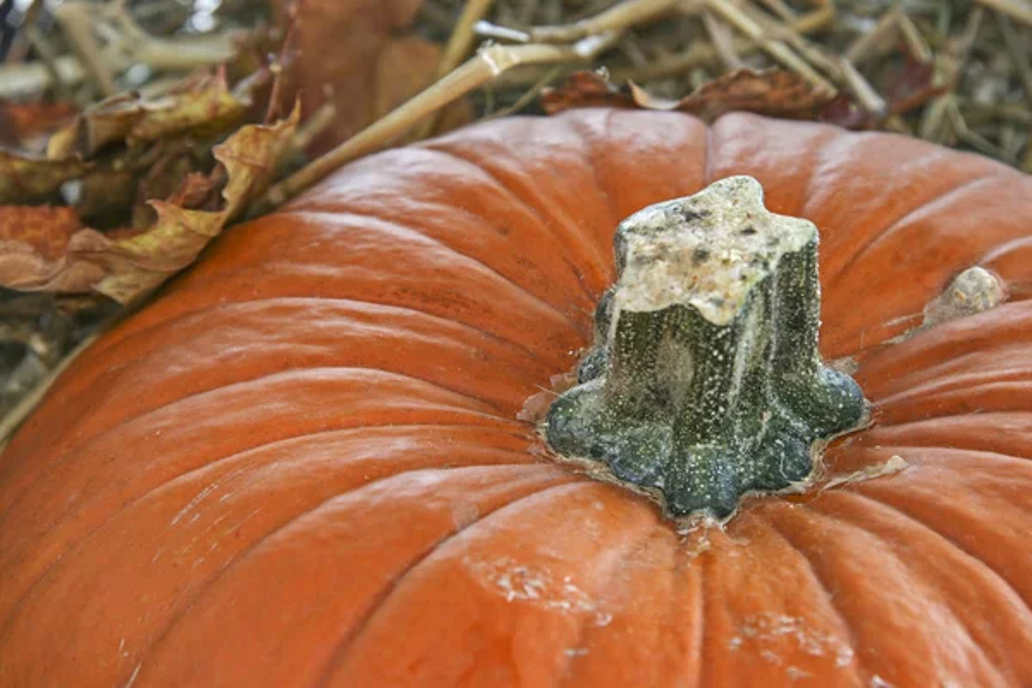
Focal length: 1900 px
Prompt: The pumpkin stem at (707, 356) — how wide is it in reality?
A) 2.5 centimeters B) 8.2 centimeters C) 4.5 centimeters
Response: B)

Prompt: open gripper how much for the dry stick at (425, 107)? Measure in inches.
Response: 0.3 inches

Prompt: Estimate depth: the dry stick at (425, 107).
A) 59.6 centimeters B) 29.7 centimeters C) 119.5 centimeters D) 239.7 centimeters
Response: A)

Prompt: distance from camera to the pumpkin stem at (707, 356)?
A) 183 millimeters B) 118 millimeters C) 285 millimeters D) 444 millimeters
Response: D)

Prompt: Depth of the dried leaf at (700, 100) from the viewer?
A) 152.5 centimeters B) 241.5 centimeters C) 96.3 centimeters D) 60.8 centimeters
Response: D)

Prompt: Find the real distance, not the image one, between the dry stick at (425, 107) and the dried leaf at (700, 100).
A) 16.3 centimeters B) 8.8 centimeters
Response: B)

